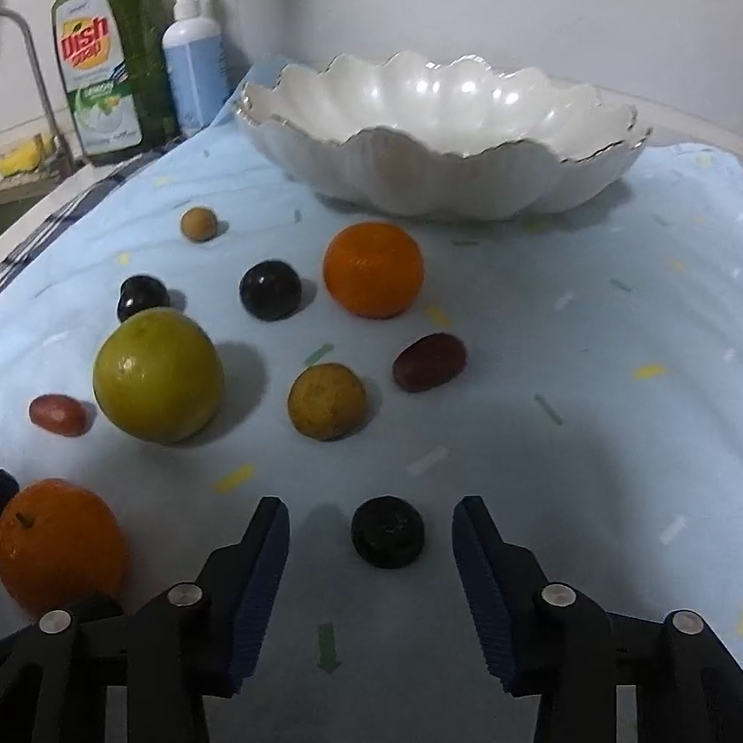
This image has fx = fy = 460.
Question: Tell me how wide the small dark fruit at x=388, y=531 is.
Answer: It's about 2.2 cm across.

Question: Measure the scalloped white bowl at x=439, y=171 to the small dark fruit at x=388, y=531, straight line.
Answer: About 15.8 cm apart.

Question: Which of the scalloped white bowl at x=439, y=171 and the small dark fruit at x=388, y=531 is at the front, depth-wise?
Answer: It's the small dark fruit.

